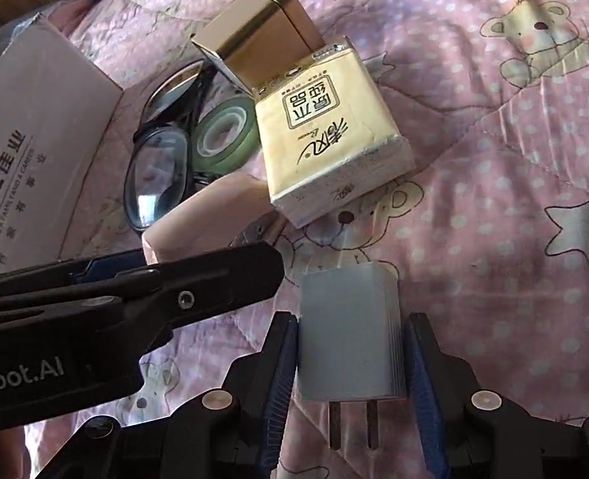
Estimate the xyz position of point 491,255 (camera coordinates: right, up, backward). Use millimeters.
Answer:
(64, -6, -119)

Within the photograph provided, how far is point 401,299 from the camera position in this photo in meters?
0.131

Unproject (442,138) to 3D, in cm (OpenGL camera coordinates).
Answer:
(5.8, 4.0, -14.7)

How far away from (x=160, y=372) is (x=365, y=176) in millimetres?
128

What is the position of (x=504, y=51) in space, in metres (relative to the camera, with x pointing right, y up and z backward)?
(0.092, 0.085, -0.147)

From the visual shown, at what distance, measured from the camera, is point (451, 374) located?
87mm

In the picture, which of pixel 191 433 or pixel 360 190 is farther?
pixel 360 190

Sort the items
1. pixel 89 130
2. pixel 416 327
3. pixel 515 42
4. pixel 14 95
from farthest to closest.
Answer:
pixel 89 130
pixel 14 95
pixel 515 42
pixel 416 327

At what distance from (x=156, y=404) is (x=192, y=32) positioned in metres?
0.302

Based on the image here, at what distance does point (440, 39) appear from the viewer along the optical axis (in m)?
0.169

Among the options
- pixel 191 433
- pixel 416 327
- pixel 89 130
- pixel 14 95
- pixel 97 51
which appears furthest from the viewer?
pixel 97 51

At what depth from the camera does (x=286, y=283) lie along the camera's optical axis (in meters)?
0.158

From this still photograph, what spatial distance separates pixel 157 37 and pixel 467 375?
413 mm

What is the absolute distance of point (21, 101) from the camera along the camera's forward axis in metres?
0.248

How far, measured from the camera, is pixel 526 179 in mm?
122

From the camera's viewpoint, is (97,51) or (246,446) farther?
(97,51)

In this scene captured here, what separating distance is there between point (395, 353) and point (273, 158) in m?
0.088

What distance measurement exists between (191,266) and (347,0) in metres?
0.201

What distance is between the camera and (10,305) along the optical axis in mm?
72

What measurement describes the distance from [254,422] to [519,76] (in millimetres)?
161

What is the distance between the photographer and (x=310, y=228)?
164mm

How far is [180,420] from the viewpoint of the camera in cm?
7.4

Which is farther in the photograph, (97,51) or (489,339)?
(97,51)
